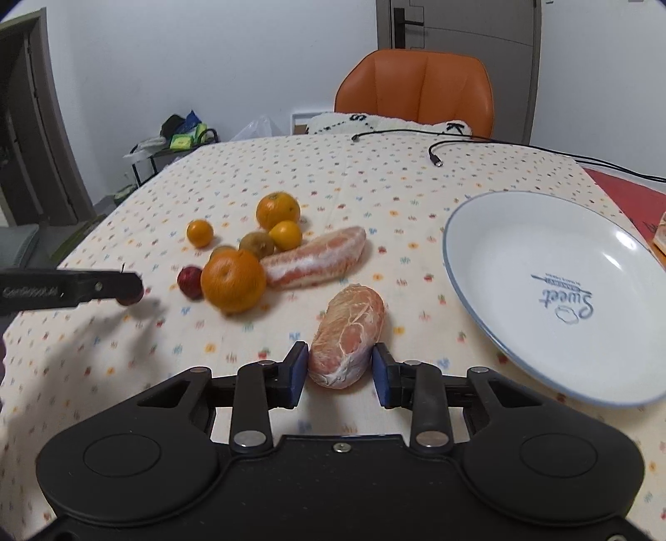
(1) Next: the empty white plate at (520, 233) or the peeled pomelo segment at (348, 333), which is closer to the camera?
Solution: peeled pomelo segment
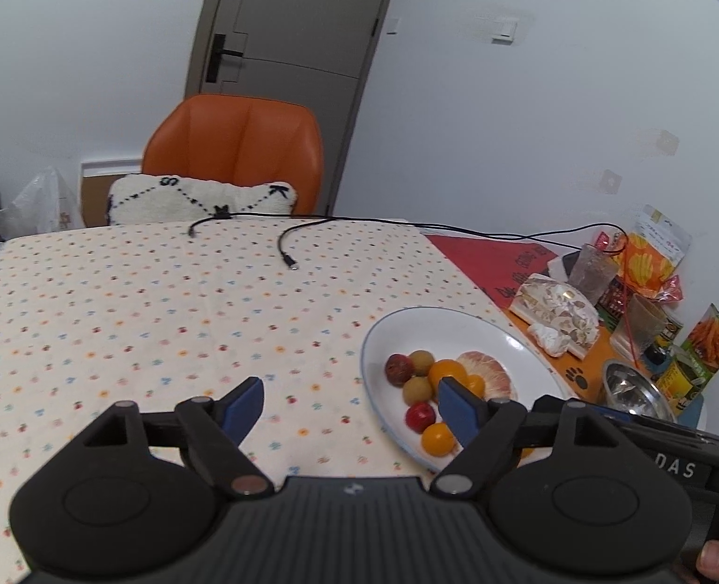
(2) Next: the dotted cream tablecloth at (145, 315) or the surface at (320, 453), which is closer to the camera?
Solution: surface at (320, 453)
